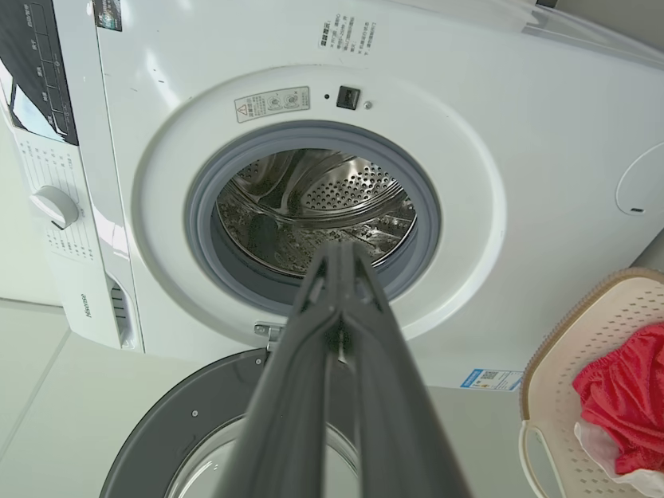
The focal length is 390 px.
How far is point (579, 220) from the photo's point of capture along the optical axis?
1.629ft

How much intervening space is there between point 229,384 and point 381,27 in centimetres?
51.8

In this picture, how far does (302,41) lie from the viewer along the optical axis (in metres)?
0.35

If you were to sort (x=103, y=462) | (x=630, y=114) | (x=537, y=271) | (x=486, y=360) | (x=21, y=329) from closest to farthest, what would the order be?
(x=630, y=114) < (x=537, y=271) < (x=486, y=360) < (x=103, y=462) < (x=21, y=329)

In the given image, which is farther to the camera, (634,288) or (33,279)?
(33,279)

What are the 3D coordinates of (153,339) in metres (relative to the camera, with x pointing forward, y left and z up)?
(0.662, 0.297, -0.149)

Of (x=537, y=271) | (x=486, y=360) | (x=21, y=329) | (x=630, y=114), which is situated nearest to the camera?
(x=630, y=114)

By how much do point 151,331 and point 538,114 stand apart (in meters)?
0.63

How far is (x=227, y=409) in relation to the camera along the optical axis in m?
0.59

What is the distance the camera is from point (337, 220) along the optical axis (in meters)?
0.97

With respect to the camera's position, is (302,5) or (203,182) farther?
(203,182)

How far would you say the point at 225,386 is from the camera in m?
0.60

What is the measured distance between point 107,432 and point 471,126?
3.902 feet

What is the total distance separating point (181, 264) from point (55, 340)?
1041mm

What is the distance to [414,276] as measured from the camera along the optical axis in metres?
0.58

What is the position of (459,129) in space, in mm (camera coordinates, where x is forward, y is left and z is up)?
(431, -140, 133)

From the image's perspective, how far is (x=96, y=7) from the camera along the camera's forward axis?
34.0cm

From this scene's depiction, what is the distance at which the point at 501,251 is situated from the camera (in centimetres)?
52.9

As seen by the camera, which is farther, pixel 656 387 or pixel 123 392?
pixel 123 392

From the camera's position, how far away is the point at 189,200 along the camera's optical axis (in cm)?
49.4

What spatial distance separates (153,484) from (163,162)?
430 millimetres

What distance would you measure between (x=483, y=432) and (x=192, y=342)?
706 mm

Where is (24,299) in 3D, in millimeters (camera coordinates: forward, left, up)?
(1438, 1130, -184)
